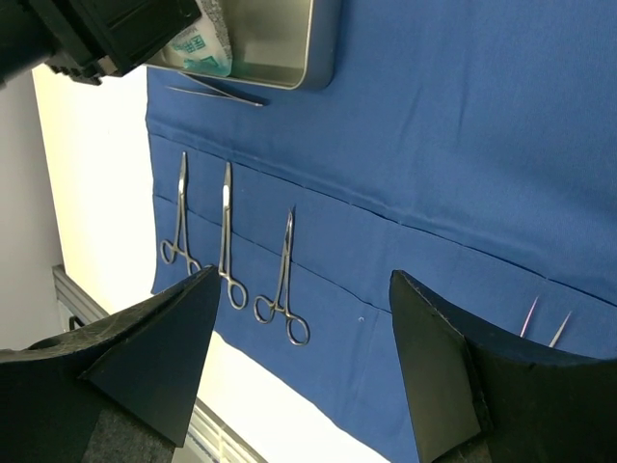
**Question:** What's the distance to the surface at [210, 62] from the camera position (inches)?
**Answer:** 11.2

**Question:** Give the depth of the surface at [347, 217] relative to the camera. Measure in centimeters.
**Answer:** 26.9

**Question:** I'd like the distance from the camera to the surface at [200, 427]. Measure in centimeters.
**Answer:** 50.6

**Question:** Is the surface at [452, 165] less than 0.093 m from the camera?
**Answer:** no

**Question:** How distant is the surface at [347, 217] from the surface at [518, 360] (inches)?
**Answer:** 8.3

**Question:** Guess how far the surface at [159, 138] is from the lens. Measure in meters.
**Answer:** 0.388

